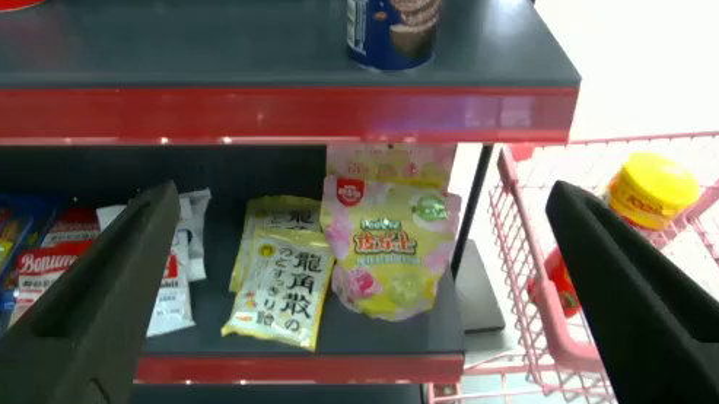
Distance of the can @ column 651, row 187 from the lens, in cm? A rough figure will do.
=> 46
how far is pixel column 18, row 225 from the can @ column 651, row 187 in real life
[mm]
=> 864
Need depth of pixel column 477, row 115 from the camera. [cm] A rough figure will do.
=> 35
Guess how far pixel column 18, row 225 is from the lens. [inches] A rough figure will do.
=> 29
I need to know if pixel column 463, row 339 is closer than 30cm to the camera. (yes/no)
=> no
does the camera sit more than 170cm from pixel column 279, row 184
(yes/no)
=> no
